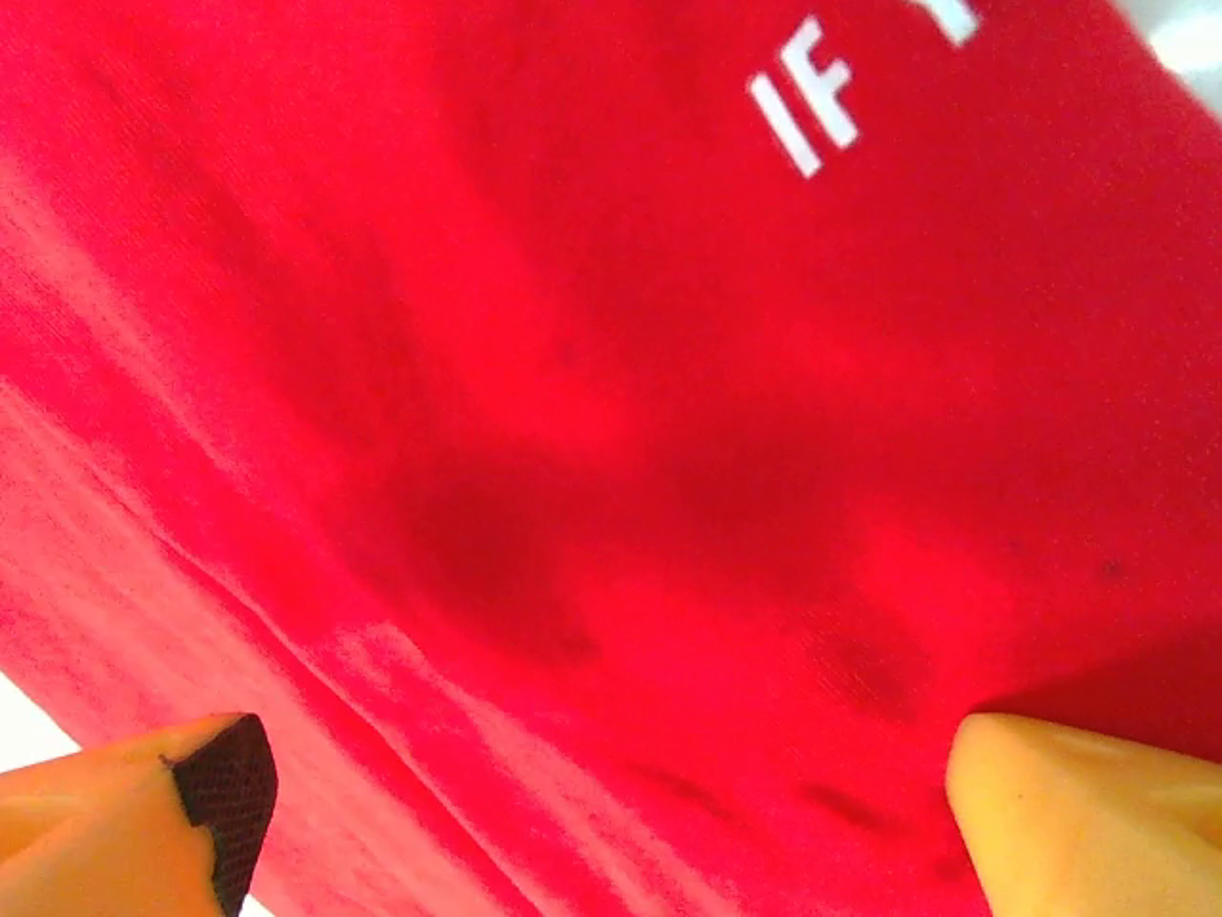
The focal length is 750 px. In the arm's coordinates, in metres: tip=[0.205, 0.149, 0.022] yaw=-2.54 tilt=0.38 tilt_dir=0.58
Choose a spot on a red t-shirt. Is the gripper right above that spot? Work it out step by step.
Red t-shirt: pixel (617, 411)
Where the gripper would land: (639, 706)
Offset right in the image ≈ -0.003 m
Offset up in the image ≈ 0.042 m
Image right, in the arm's axes = (cos(yaw), sin(yaw)) = (cos(-2.54), sin(-2.54)) = (-0.824, -0.566)
Image up, in the arm's axes = (-sin(yaw), cos(yaw)) = (0.566, -0.824)
Move = offset right × image right + offset up × image up = -0.003 × (-0.824, -0.566) + 0.042 × (0.566, -0.824) = (0.026, -0.033) m
Target = tip + move = (0.205, 0.149) + (0.026, -0.033) = (0.231, 0.116) m
Length of the move = √(0.026² + (-0.033)²) = 0.042 m
Lined up (within 0.02 m)? 0.042 ≥ 0.02, so no
